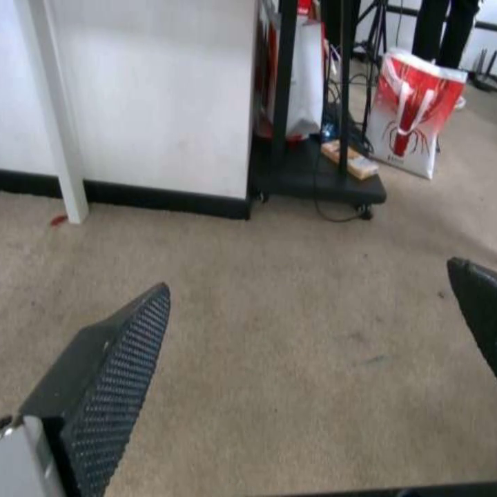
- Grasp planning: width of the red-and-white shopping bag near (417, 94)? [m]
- 0.251 metres
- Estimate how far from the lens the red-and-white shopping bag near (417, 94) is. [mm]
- 1174 millimetres
